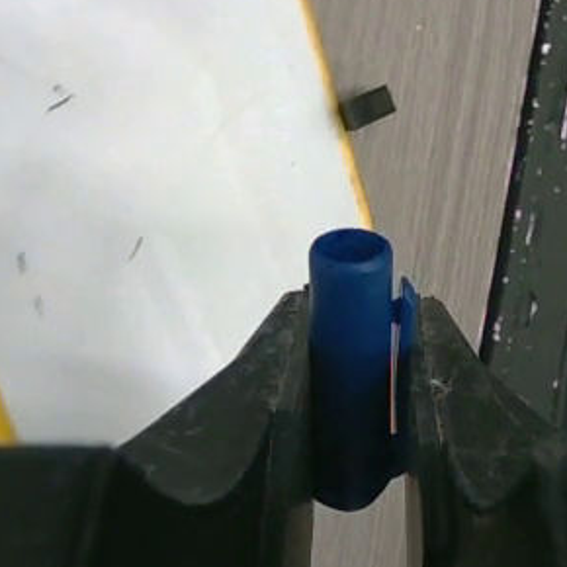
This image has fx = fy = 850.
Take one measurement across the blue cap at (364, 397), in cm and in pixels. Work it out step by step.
True size ≈ 4.0 cm
Opposite edges: (364, 229), (364, 507)
Size in the image = 507 − 229 = 278 px
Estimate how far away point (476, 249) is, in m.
0.411
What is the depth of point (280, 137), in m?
0.318
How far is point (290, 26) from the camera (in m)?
0.339
